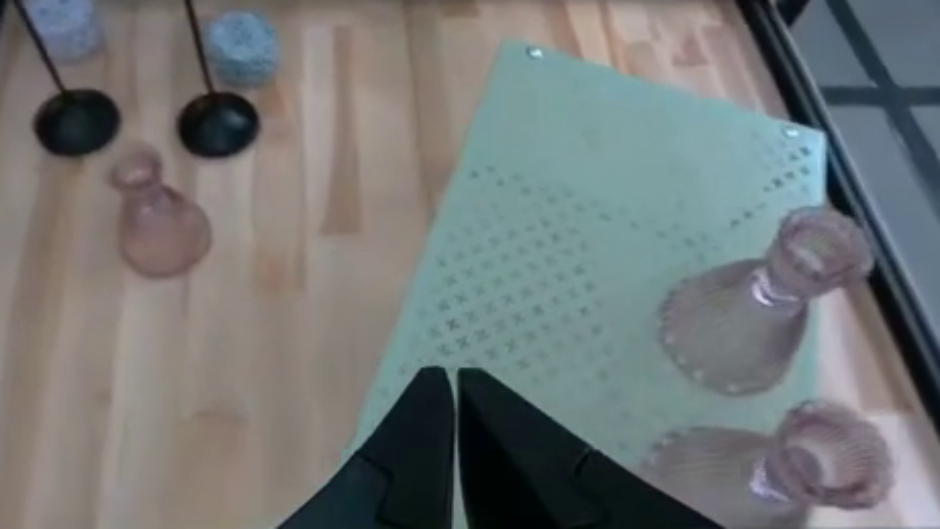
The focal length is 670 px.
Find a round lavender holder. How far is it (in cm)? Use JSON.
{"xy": [240, 39], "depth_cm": 55.9}
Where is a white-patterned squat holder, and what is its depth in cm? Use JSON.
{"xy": [60, 5], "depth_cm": 56.2}
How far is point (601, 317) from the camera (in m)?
0.35
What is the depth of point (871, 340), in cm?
51.1
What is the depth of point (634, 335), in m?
0.35
